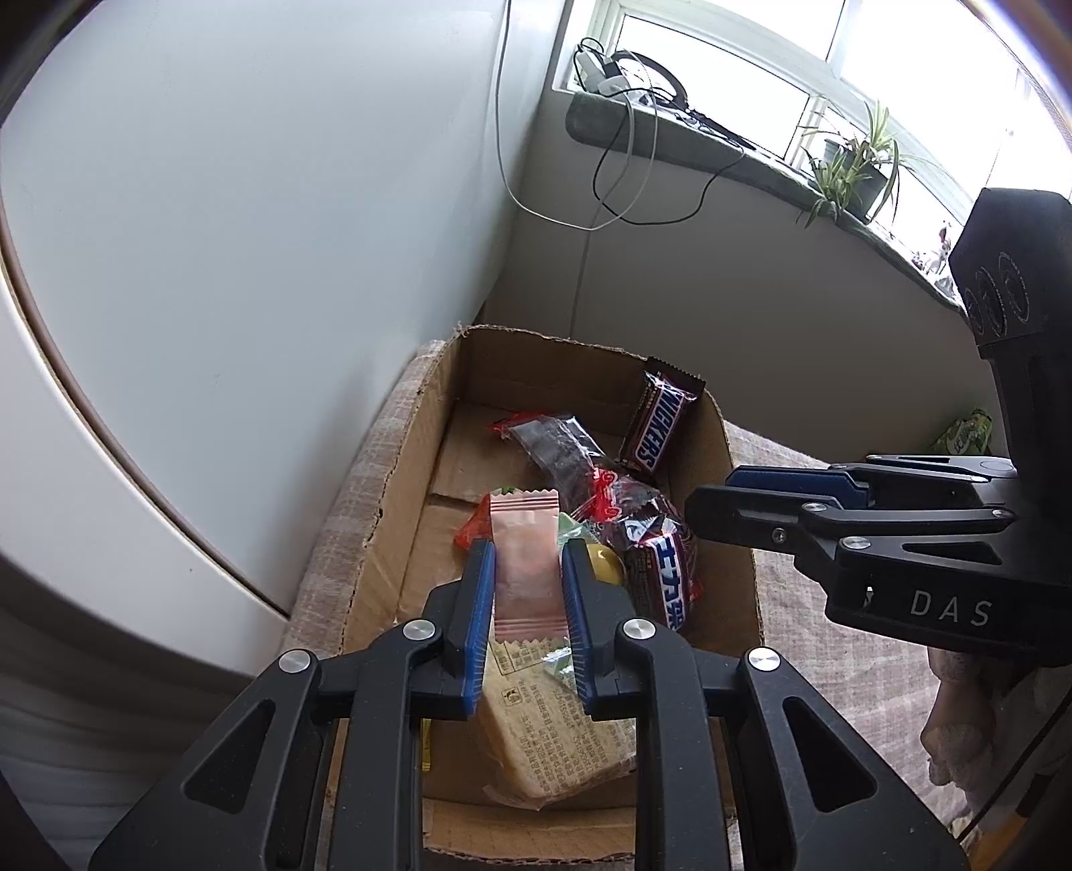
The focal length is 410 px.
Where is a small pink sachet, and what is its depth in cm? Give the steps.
Pixel: (526, 570)
Endpoints: (523, 492), (531, 639)
Size in the image = √((531 - 523)² + (639 - 492)²) = 147 px
True size ≈ 4.6 cm
Depth = focal length · true size / size in the image = 410 · 4.6 / 147 = 12.8 cm
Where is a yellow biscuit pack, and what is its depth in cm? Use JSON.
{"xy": [557, 731], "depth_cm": 13.3}
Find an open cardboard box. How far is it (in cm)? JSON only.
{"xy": [403, 470], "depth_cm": 18.3}
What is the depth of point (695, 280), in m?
0.585
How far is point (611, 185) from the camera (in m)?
0.504
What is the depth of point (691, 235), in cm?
53.5
